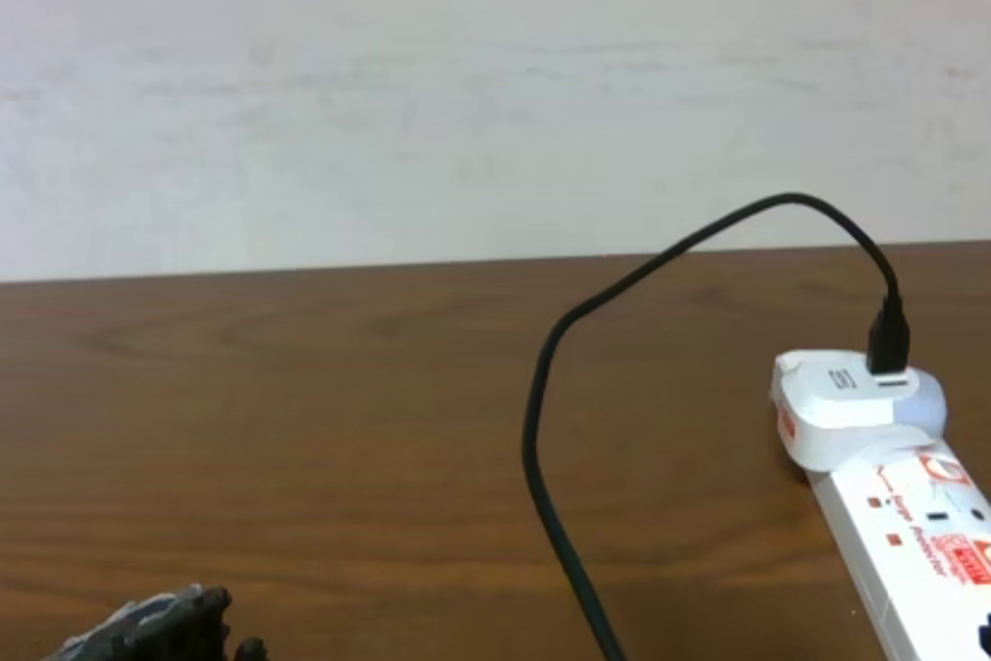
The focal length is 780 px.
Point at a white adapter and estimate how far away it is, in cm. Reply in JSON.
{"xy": [934, 559], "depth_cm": 29.6}
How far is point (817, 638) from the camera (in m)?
0.295
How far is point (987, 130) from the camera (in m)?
0.580
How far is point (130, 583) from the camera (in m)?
0.342
